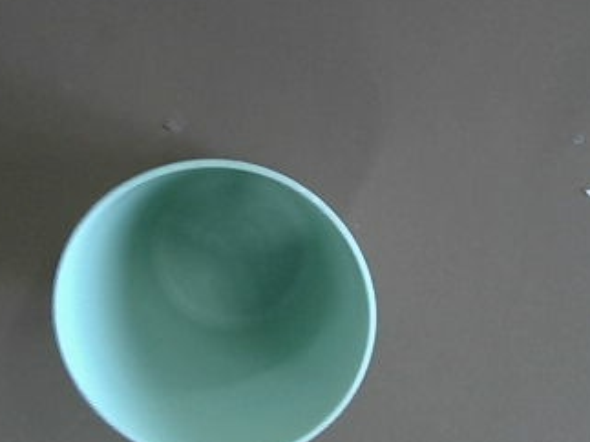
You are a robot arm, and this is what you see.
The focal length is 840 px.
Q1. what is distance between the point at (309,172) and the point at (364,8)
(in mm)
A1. 55 mm

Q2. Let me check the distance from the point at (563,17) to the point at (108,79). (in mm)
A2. 146 mm

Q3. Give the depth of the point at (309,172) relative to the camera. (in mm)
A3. 276 mm

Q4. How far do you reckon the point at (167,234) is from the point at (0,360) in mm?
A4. 71 mm

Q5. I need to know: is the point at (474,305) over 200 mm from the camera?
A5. Yes

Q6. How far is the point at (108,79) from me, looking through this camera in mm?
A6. 270 mm

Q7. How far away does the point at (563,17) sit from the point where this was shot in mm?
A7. 269 mm

